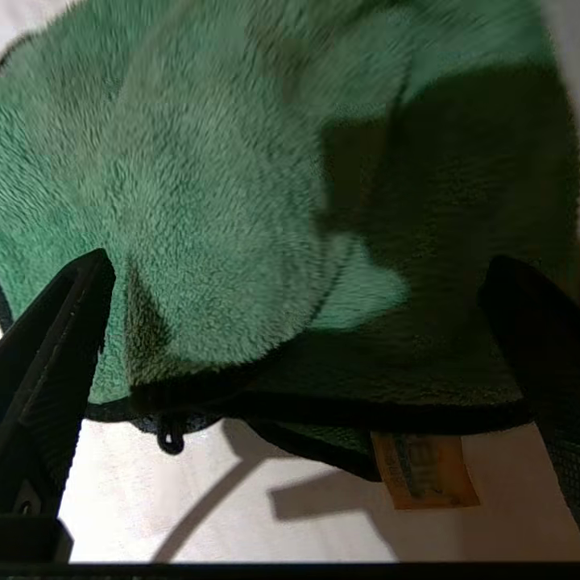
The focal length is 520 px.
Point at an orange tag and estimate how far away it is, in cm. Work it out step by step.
Pixel: (424, 481)
Endpoints: (379, 471), (466, 468)
Apparent size = √((466 − 379)² + (471 − 468)²) = 87 px
Actual size ≈ 2.9 cm
Depth = focal length × actual size / apparent size = 520 × 2.9 / 87 = 17.3 cm
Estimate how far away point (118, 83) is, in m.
0.133
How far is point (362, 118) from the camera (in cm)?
11.7
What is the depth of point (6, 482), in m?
0.072
